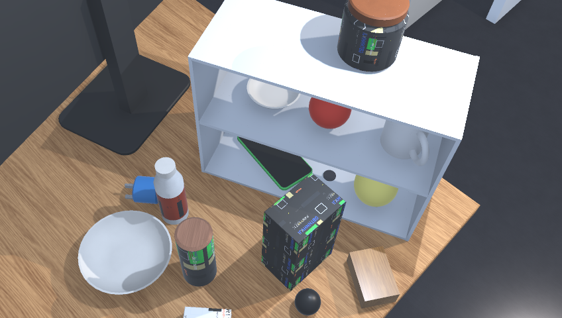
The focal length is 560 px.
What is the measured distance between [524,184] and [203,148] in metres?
1.335

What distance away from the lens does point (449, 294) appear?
64.49 inches

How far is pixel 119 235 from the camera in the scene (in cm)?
90.5

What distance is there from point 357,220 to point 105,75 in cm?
56.5

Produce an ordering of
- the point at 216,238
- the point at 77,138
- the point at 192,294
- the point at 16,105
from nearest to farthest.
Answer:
the point at 16,105 < the point at 192,294 < the point at 216,238 < the point at 77,138

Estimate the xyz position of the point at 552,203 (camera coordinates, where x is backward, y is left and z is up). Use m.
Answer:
(-1.837, -0.893, -0.147)

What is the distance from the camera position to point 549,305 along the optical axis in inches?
64.31

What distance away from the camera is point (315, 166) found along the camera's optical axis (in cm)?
100.3

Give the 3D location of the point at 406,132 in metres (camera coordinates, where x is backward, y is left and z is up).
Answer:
(-0.798, -0.179, 0.038)

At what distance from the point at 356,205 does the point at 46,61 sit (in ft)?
1.779

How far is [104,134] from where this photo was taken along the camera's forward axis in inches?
39.96

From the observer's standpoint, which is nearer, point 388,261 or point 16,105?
point 16,105

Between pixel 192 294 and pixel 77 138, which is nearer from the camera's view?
pixel 192 294

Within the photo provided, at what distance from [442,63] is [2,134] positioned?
627 mm

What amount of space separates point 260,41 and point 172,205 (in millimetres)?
291

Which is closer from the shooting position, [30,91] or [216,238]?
[30,91]

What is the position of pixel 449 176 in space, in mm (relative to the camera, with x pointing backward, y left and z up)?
(-1878, -565, -59)

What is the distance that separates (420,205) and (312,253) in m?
0.190

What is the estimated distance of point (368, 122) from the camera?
888 mm

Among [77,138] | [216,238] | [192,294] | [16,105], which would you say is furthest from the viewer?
[77,138]

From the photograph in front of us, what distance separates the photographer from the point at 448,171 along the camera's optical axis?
6.202ft

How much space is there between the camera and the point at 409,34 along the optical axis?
7.442ft

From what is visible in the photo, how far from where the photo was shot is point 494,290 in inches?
65.05
